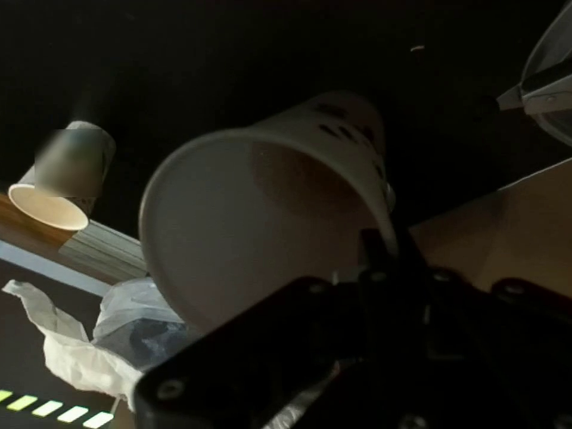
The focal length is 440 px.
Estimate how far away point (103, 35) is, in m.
0.422
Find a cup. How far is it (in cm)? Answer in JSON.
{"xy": [55, 192], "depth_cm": 47.2}
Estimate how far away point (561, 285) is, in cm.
39.3
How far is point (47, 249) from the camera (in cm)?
293.2
